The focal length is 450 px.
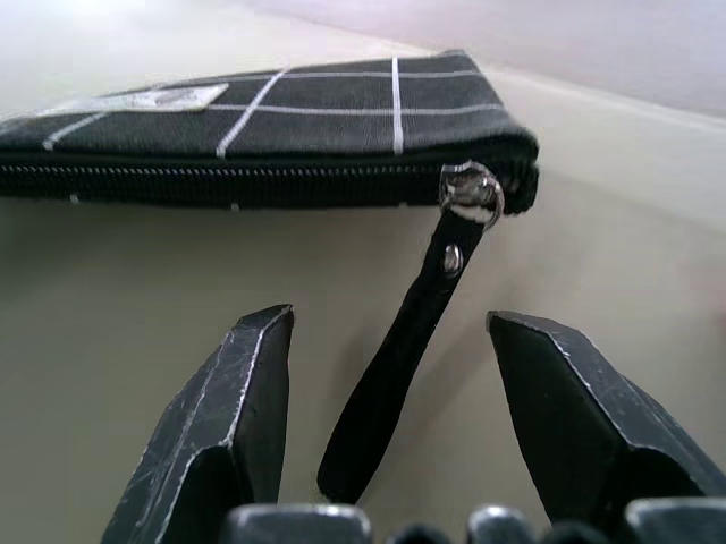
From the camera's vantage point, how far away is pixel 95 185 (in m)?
0.107

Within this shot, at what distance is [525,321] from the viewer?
84mm

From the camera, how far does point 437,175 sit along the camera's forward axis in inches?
3.47

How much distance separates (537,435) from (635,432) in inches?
0.81

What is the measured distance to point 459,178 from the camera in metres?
0.087

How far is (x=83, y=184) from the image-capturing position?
0.351 ft

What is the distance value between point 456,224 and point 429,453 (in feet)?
0.159

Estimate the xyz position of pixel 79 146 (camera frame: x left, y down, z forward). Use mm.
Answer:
(68, -30, 108)

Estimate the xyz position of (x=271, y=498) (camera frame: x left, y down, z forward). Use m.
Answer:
(0.013, 0.034, 0.067)

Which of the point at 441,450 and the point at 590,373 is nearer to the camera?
the point at 590,373

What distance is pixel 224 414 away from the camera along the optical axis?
59mm

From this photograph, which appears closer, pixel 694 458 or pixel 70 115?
pixel 694 458

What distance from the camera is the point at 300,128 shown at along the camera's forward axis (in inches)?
4.47

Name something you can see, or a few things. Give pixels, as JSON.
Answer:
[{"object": "black zipper pull cord", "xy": [397, 363]}]

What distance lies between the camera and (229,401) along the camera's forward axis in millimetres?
61

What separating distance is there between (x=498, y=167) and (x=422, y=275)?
0.027 metres

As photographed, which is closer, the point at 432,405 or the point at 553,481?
the point at 553,481
